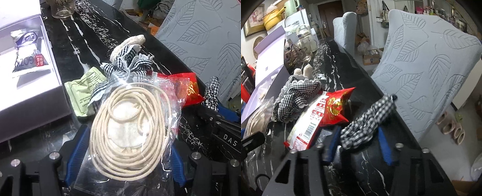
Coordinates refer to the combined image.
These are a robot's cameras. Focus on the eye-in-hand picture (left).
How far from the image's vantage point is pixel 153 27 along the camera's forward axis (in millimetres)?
1340

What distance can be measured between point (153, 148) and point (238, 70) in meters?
0.474

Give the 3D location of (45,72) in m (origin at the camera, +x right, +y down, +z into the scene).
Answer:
(-0.127, -0.042, 0.211)

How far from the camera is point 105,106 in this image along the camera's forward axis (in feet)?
0.400

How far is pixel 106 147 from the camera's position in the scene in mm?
104

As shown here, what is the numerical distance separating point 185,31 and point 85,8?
379 millimetres

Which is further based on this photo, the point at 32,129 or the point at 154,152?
the point at 32,129

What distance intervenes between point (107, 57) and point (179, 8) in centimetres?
42.5

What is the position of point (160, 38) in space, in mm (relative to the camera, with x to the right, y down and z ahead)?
(167, -249, 540)

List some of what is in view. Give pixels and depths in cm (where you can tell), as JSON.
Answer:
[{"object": "clear glass mug", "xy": [65, 0]}, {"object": "crinkly clear plastic bag", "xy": [136, 126]}, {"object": "black marble-veined table", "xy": [88, 27], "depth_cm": 31.9}, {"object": "silver-and-blue printed packet", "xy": [29, 55], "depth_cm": 18.9}, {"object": "pale green paper sachet", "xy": [83, 94], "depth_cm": 18.7}]

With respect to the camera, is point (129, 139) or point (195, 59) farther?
point (195, 59)

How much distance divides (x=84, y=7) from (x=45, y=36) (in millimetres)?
304

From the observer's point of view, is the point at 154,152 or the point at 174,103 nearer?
the point at 154,152

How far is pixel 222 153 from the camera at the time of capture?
0.573ft

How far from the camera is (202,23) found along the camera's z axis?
40.5 centimetres

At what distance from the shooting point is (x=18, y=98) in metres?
0.176

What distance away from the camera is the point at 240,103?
49.67 inches

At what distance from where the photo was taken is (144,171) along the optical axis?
0.285ft
